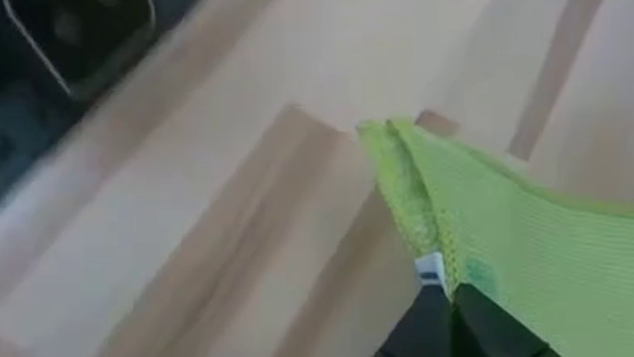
Prompt: What's the camera's distance to the spot at pixel <630, 94>, in inches? Leave out the unit.
Response: 8

Prompt: Of the two, the spot at pixel <50, 281> and the spot at pixel <461, 121>, which is closest to the camera?
Response: spot at pixel <50, 281>

Prompt: Which of these two is further from the camera: the spot at pixel <531, 23>, the spot at pixel <550, 191>?
Response: spot at pixel <531, 23>

Prompt: Work out how far the spot at pixel <38, 170> is from the camera's viewpoint. I need it in inches. Leave out the unit.
Response: 7

Prompt: Can you measure the spot at pixel <531, 23> to the spot at pixel <38, 170>, in inches? Leave out the unit.
Response: 8

Prompt: What's the depth of the spot at pixel <277, 251> in this frame, in inches? Leave out the unit.
Response: 7

